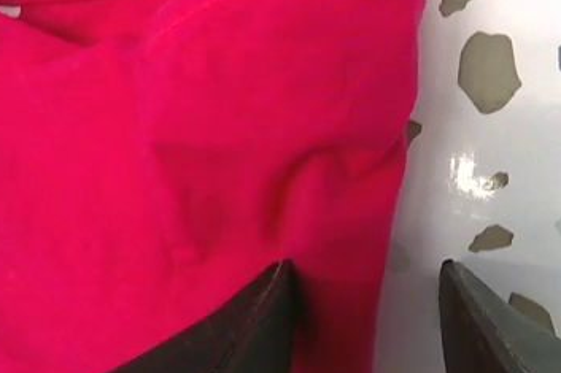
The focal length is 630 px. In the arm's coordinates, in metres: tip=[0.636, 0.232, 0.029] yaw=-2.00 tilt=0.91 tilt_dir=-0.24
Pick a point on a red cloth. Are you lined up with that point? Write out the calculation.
Red cloth: at (81, 169)
Going straight down, the gripper lands at: (366, 273)
Offset right in the picture ≈ -0.073 m
Offset up in the picture ≈ 0.026 m
Picture right, in the arm's axes = (cos(yaw), sin(yaw)) = (cos(-2.00), sin(-2.00)) = (-0.416, -0.909)
Picture up, in the arm's axes = (-sin(yaw), cos(yaw)) = (0.909, -0.416)
Move = offset right * picture right + offset up * picture up = -0.073 * (-0.416, -0.909) + 0.026 * (0.909, -0.416) = (0.054, 0.056) m
Target = tip + move = (0.636, 0.232) + (0.054, 0.056) = (0.690, 0.288) m
Length of the move = sqrt(0.054^2 + 0.056^2) = 0.078 m
Lined up (within 0.02 m)? 0.078 >= 0.02, so no
